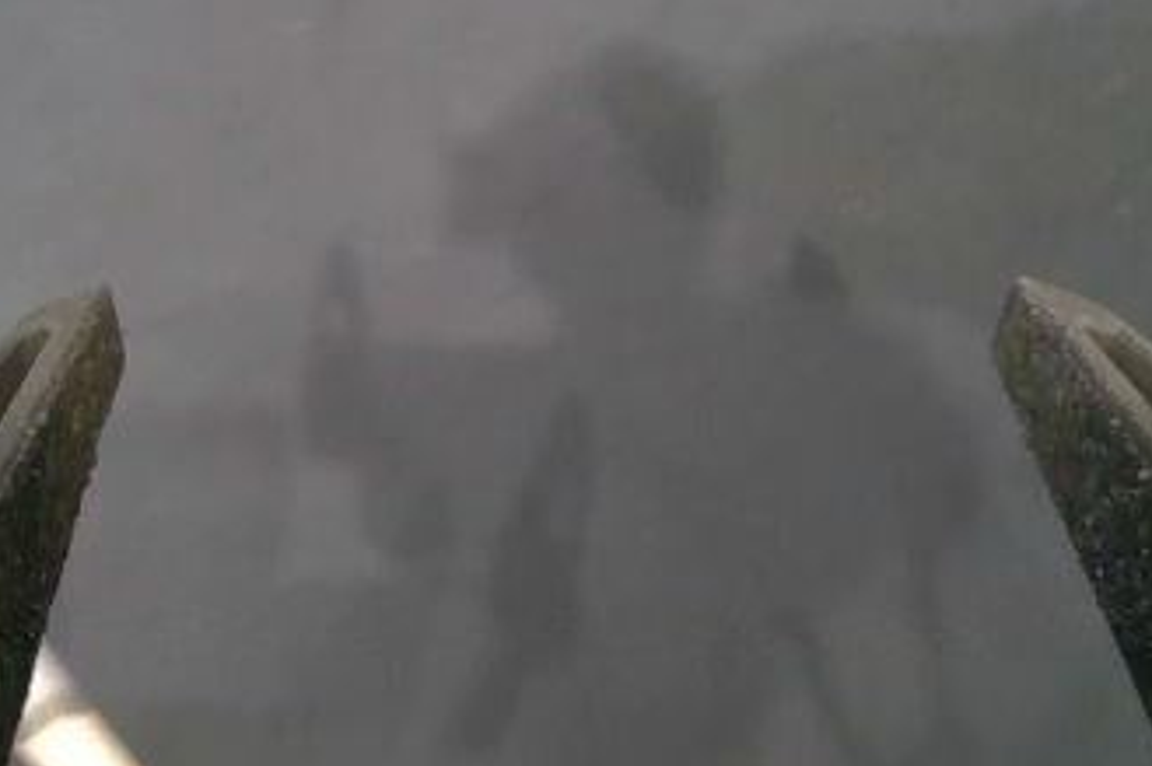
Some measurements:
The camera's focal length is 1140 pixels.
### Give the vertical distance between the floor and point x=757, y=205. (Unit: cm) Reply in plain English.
Point x=757, y=205 is 0.0 cm above the floor.

